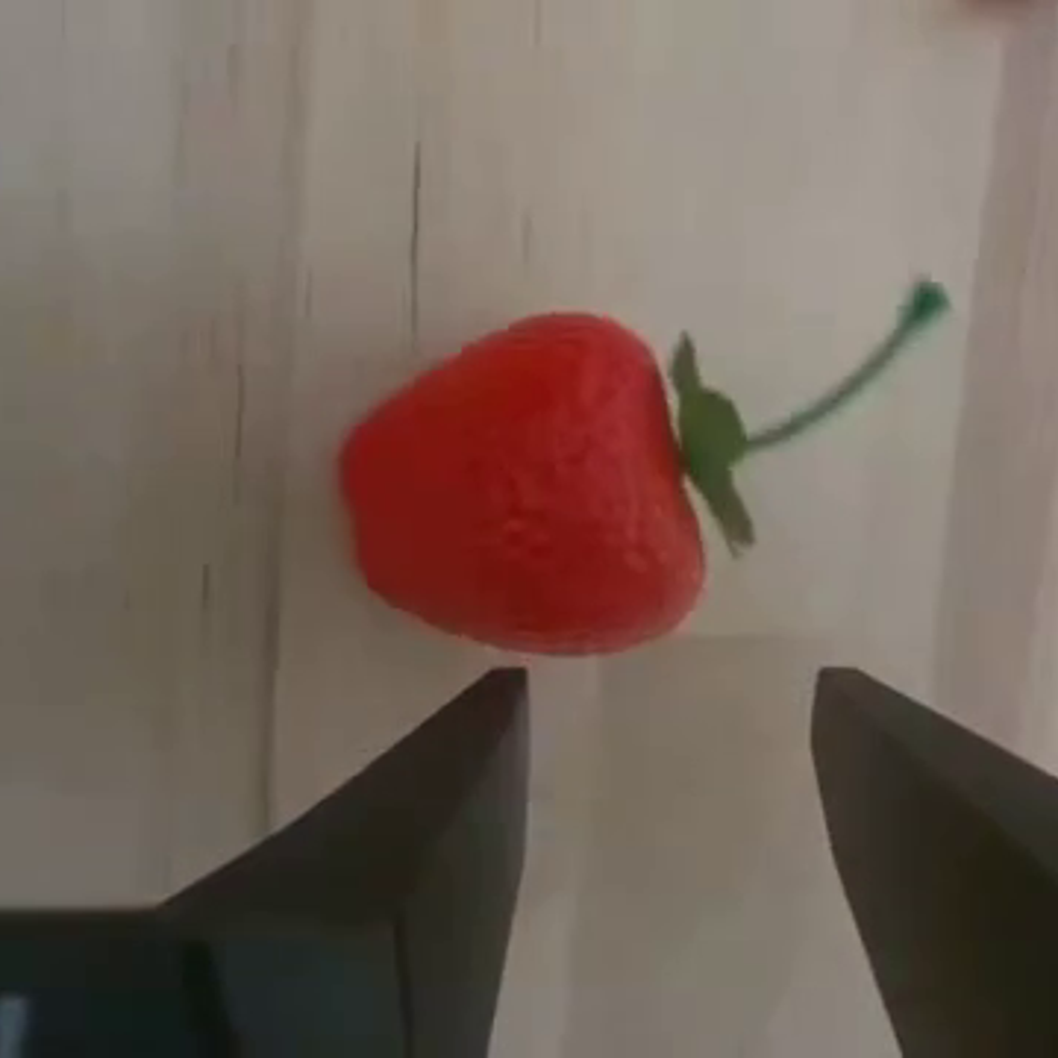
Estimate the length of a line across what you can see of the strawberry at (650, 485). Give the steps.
Physical size ≈ 3.2 cm
Edge pixels: (639, 339), (663, 632)
Apparent size = √((663 − 639)² + (632 − 339)²) = 294 px
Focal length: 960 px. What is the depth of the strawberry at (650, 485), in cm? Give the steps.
Depth = focal length × physical size ÷ apparent size = 960 × 3.2 ÷ 294 = 10.4 cm
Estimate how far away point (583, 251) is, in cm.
12.8
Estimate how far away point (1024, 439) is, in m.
0.17
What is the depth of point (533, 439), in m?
0.10
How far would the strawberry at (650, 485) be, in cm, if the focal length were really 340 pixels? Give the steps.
Depth = focal length × physical size ÷ apparent size = 340 × 3.2 ÷ 294 = 3.7 cm
